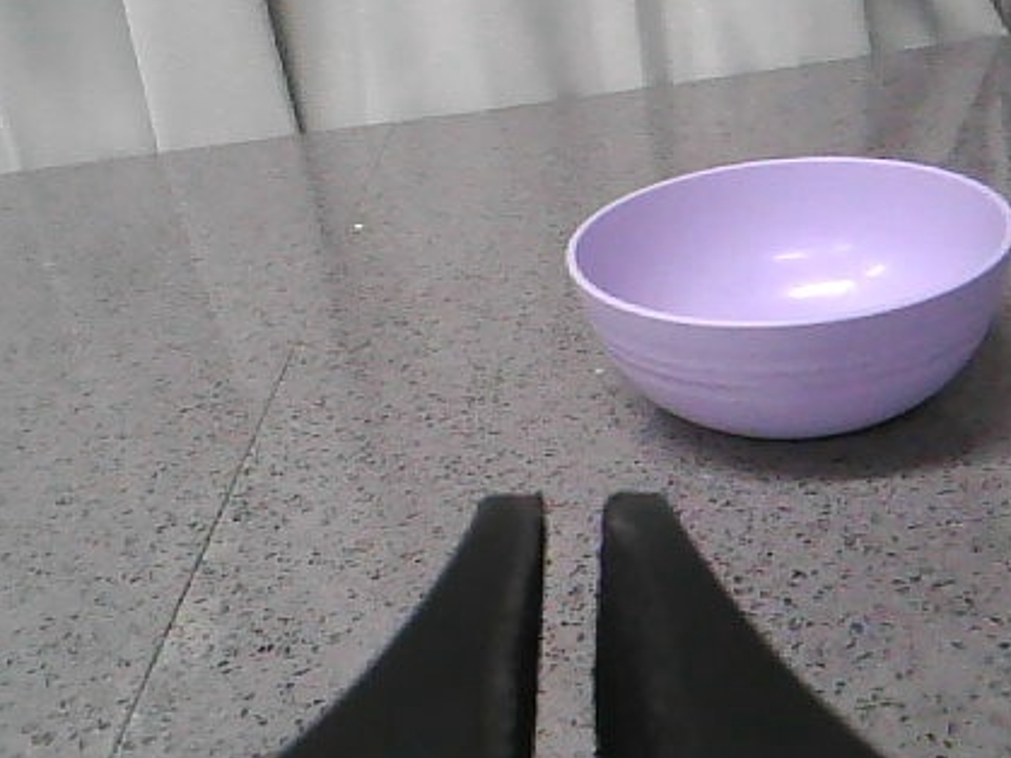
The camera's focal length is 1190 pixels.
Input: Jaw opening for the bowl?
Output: Probably around 115 millimeters.
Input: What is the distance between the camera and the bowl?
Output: The camera is 413 millimeters from the bowl.
